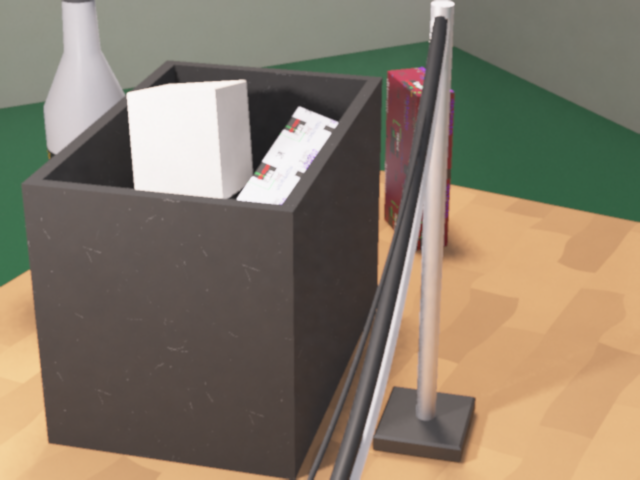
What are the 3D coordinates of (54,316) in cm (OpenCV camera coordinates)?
(-19.7, 5.7, 98.3)

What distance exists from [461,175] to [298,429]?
297.6 cm

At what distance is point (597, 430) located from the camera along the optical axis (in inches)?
41.44

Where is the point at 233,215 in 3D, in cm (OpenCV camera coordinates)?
(-5.9, -1.7, 91.0)

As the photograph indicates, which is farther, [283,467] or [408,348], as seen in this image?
[408,348]

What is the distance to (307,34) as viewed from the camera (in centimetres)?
488.9

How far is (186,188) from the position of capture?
1.005 m

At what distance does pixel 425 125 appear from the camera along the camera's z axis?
87.6cm

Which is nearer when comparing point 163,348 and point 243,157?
point 163,348

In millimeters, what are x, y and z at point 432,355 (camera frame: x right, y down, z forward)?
(86, 88, 1014)

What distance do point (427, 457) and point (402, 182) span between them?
403 mm

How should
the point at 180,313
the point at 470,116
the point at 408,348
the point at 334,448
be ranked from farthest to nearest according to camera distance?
1. the point at 470,116
2. the point at 408,348
3. the point at 334,448
4. the point at 180,313

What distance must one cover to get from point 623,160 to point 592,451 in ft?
10.182

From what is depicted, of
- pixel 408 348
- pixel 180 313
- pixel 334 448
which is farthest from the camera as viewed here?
pixel 408 348

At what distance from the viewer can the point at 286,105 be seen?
1182 mm

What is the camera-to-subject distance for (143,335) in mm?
970

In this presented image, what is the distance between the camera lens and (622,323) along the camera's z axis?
121.2cm

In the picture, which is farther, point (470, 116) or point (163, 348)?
point (470, 116)

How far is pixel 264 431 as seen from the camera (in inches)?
38.54

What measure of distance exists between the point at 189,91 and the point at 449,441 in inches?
13.03

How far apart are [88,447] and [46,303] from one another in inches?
4.94

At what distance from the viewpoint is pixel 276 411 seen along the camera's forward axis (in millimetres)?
969

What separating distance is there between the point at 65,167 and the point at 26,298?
30.4cm
